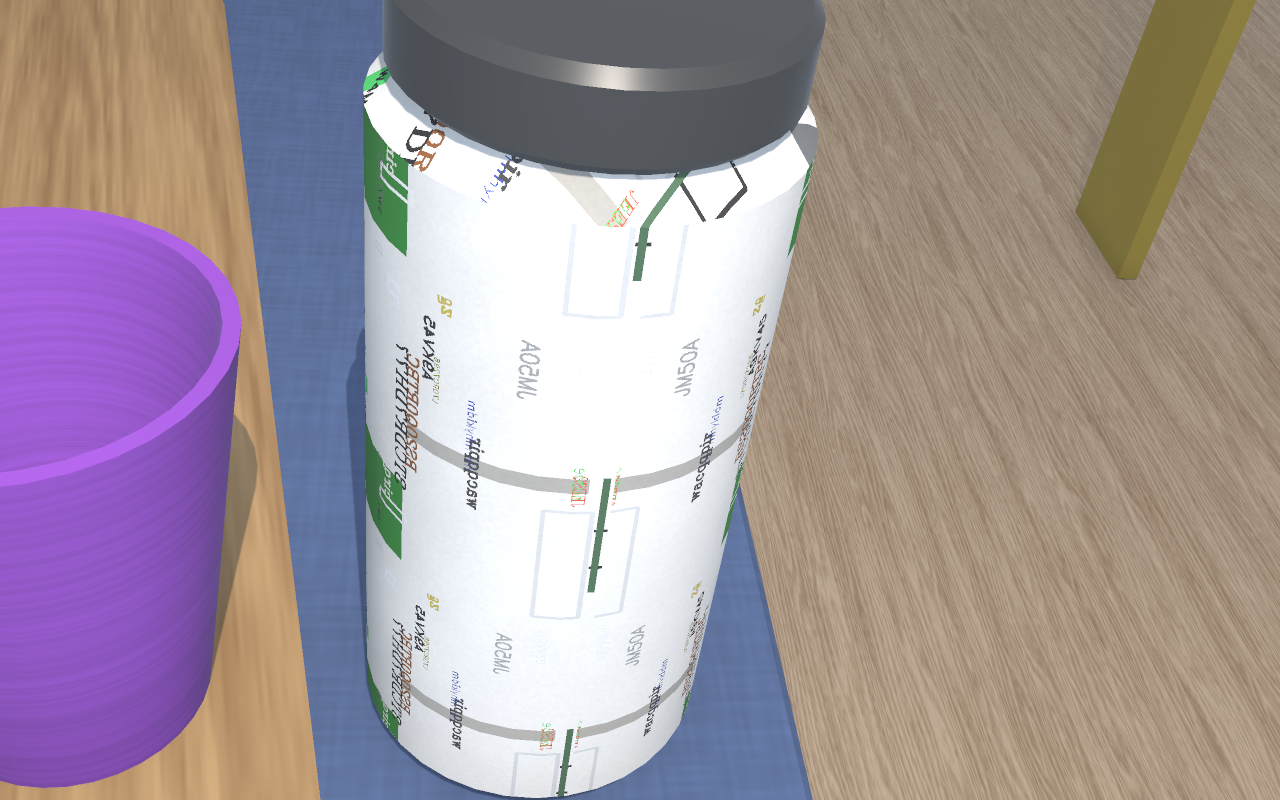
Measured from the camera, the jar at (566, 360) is 19.1 cm away.
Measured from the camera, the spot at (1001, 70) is 265.3 cm away.
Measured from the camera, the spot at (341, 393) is 34.7 cm away.
